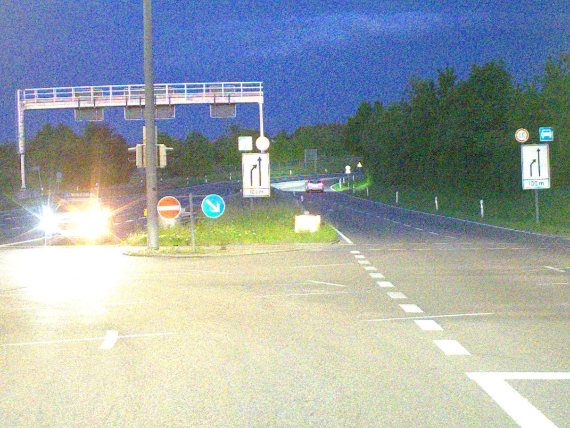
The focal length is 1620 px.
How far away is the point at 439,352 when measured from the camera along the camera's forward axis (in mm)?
15971

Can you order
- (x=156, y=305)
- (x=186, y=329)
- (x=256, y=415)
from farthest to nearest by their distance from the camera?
1. (x=156, y=305)
2. (x=186, y=329)
3. (x=256, y=415)

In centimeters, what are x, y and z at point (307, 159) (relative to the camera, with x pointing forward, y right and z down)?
(7446, 104, -251)

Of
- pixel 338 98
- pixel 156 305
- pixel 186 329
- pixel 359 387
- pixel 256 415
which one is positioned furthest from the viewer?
pixel 338 98

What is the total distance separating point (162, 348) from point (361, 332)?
288cm

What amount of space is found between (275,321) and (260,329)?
3.63 ft

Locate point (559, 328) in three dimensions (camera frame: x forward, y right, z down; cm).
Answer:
(1897, 323, 134)

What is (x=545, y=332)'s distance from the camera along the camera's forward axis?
1835 centimetres

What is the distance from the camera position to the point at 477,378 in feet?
44.7

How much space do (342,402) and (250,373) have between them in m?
2.08

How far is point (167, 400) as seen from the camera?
12252mm

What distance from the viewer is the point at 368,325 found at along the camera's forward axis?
63.9 feet

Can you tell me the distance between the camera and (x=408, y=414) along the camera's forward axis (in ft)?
37.4

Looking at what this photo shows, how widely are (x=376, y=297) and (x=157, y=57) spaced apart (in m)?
20.5

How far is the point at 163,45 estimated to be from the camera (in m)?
43.8

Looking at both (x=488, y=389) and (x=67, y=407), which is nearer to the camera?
(x=67, y=407)

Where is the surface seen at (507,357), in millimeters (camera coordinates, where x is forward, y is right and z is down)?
(15432, 2127, 1370)

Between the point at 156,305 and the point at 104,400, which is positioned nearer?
the point at 104,400

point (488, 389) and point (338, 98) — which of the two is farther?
point (338, 98)

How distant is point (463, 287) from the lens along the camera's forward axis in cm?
2740

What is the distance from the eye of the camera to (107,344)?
1706 centimetres

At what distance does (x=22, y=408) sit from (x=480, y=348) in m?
6.11

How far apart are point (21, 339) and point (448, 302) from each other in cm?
815
